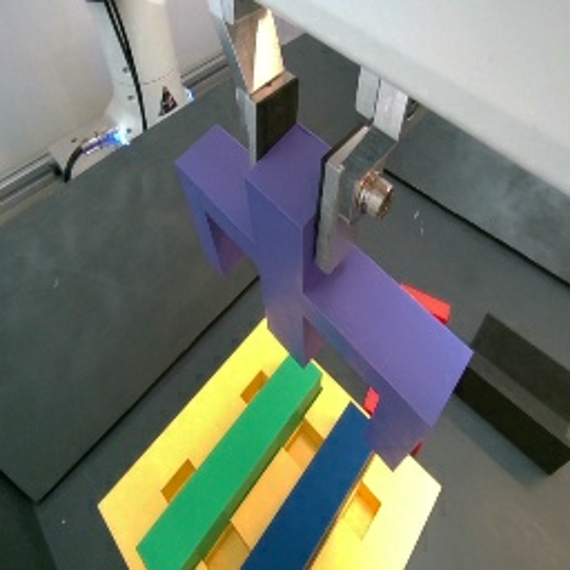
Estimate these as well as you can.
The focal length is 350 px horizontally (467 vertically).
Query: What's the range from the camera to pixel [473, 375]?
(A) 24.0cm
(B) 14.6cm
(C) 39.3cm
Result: (C) 39.3cm
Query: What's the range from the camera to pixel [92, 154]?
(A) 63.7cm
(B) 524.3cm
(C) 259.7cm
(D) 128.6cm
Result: (A) 63.7cm
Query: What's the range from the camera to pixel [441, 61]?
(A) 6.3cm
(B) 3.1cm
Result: (A) 6.3cm
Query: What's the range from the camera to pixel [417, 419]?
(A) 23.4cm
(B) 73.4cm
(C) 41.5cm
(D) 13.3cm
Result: (D) 13.3cm
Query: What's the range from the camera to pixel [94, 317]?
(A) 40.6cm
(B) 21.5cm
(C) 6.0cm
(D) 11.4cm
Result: (A) 40.6cm
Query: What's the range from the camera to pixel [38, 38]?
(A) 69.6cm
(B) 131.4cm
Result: (A) 69.6cm
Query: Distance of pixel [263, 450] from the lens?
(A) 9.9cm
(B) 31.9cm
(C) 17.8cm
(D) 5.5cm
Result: (B) 31.9cm
